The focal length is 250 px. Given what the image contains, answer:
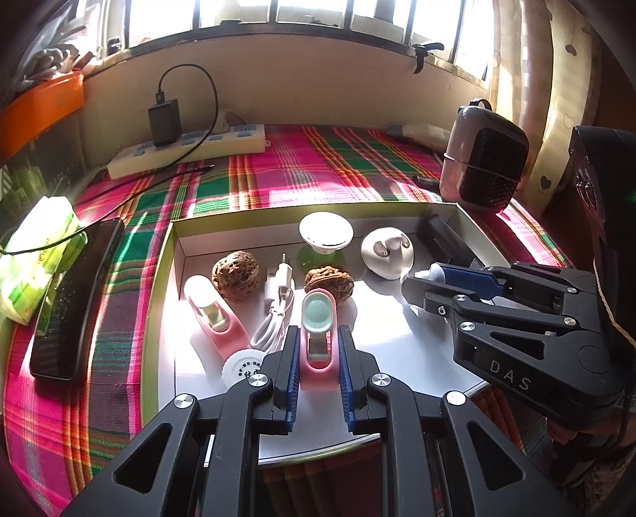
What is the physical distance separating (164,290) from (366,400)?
0.393 feet

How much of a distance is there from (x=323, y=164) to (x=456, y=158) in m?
0.168

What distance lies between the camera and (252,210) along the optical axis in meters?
0.156

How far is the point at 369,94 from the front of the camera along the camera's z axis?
0.397 m

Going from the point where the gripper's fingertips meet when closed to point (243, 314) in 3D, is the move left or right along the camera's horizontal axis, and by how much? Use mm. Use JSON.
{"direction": "left", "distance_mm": 45}

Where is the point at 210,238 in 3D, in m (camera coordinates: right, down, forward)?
(-0.075, -0.023, 0.160)

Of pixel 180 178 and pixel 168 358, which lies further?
pixel 180 178

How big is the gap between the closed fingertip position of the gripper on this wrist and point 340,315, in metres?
0.025

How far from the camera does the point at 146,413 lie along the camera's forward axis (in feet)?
0.221

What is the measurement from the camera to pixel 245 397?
0.225 ft

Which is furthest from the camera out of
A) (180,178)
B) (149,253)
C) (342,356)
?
(180,178)

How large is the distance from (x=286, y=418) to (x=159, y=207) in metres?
0.239

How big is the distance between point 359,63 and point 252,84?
208mm

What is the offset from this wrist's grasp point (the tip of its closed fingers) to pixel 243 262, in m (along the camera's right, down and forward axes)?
(-0.042, -0.039, 0.004)

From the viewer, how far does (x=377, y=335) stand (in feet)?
0.469

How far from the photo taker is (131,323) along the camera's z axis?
12.8 cm

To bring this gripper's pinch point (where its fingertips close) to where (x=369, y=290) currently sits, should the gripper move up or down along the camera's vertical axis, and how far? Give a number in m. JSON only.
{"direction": "up", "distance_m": 0.021}

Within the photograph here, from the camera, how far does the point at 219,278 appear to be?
0.130 meters

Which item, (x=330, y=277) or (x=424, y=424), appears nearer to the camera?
(x=424, y=424)

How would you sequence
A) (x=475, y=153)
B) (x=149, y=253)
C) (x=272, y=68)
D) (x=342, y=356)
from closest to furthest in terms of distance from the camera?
(x=342, y=356)
(x=149, y=253)
(x=475, y=153)
(x=272, y=68)

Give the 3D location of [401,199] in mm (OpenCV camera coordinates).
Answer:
(95, -82, 261)

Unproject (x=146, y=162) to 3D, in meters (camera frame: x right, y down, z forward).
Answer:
(-0.246, -0.154, 0.264)

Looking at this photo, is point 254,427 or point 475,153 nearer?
point 254,427

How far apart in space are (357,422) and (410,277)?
105mm

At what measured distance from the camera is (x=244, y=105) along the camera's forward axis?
361 millimetres

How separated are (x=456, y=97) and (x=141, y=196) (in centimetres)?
67.2

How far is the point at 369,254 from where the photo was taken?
6.58 inches
